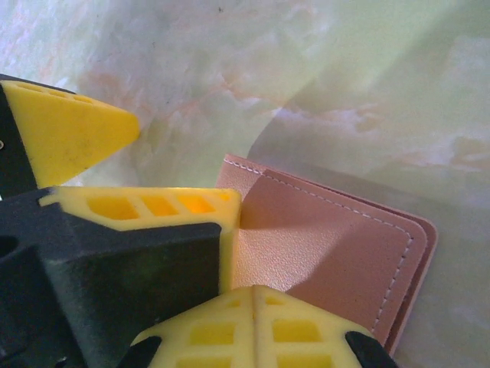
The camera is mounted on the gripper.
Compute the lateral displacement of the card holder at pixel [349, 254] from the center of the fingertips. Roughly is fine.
It comes to 3 cm right.

